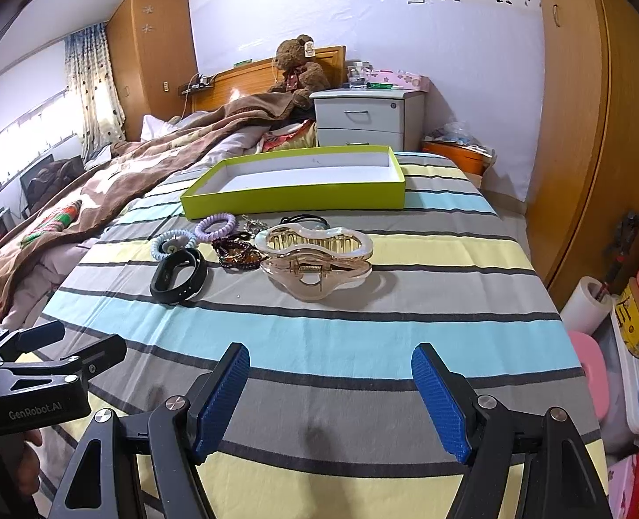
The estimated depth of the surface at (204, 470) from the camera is 4.2in.
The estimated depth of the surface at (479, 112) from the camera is 41.6in.
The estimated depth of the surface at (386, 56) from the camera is 44.6in.
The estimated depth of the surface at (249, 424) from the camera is 5.1in.
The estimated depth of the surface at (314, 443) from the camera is 4.7in.
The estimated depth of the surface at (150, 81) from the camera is 60.3in.
